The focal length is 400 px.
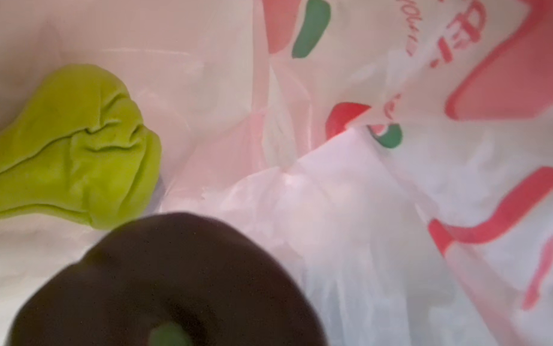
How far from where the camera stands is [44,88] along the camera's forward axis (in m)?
0.146

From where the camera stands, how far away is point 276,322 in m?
0.071

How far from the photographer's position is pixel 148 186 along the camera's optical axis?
0.171m

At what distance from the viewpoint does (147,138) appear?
168 mm

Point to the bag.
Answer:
(517, 93)

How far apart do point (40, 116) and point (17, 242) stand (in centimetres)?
7.2

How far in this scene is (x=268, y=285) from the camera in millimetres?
73

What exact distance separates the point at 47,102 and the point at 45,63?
0.032 metres

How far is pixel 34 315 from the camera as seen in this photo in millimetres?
61

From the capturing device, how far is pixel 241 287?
0.071 m

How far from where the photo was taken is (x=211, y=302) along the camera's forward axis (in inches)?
2.66

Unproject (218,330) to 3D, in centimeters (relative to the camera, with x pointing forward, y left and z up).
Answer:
(6.6, 1.0, -2.3)

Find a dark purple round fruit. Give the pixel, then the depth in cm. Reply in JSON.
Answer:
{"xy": [163, 340], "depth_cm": 6.2}

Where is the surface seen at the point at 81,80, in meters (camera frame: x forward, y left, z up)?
(0.148, 0.079, 0.035)
